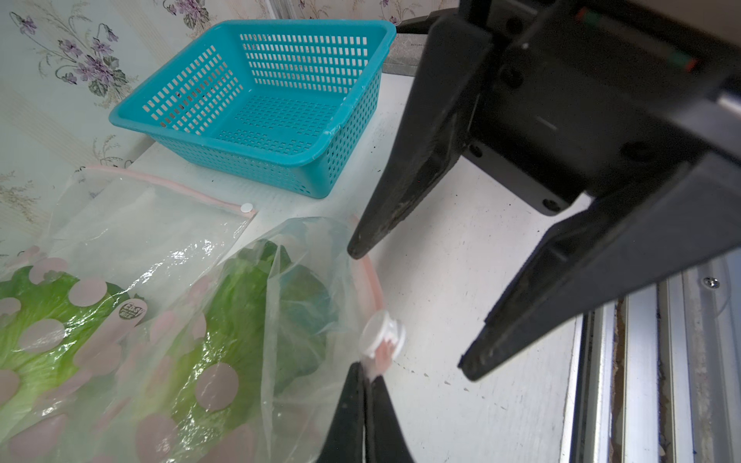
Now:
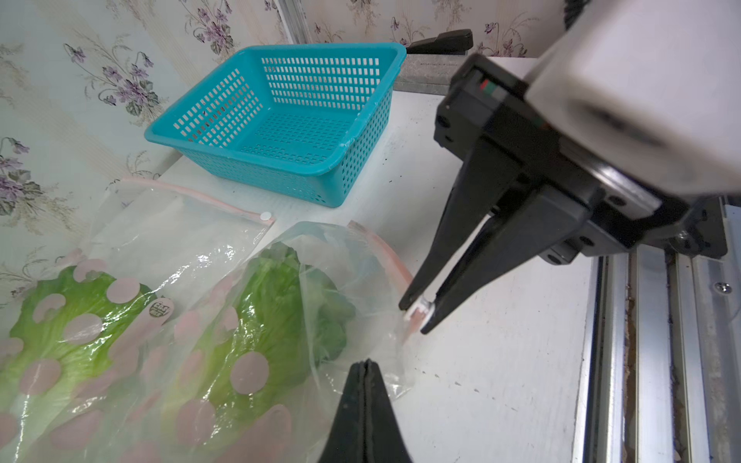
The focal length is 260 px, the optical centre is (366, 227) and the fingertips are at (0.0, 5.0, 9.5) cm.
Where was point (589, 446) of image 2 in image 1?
[577, 442]
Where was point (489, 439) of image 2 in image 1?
[478, 439]
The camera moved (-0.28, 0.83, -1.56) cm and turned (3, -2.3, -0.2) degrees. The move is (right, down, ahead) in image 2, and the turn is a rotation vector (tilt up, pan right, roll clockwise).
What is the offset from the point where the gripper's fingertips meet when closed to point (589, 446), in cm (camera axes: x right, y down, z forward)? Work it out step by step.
Match in image 1: (577, 442)
Lens distortion: small
Without the rotation = (577, 442) rotated by (-3, 2.3, 0.2) degrees = (605, 475)
Disparity in y = 475 − 446 = 29 px
Pixels from centre = 475 − 227 = 248 px
Depth = (focal length × move down − pixels from centre × move ahead) ÷ disparity = (260 × 0.83 − 248 × (-1.56)) ÷ 29 = (215.8 − (-386.88)) ÷ 29 = 602.68 ÷ 29 = 20.8 cm
Right of the camera ≈ 18.0 cm
Down from the camera ≈ 16.4 cm
From the fingertips = (right, down, depth) − fingertips = (18.0, 16.4, 20.8) − (0.0, 5.0, 9.5) = (18.0, 11.4, 11.3) cm
Between the fingers? no
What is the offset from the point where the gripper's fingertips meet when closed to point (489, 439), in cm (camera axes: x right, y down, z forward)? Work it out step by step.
Match in image 1: (478, 439)
Lens distortion: small
Without the rotation = (478, 439) rotated by (-3, 2.3, 0.2) degrees = (495, 468)
Disparity in y = 468 − 439 = 29 px
Pixels from centre = 468 − 227 = 241 px
Depth = (focal length × move down − pixels from centre × move ahead) ÷ disparity = (260 × 0.83 − 241 × (-1.56)) ÷ 29 = (215.8 − (-375.96)) ÷ 29 = 591.76 ÷ 29 = 20.4 cm
Right of the camera ≈ 9.7 cm
Down from the camera ≈ 15.6 cm
From the fingertips = (right, down, depth) − fingertips = (9.7, 15.6, 20.4) − (0.0, 5.0, 9.5) = (9.7, 10.6, 10.9) cm
Between the fingers? no
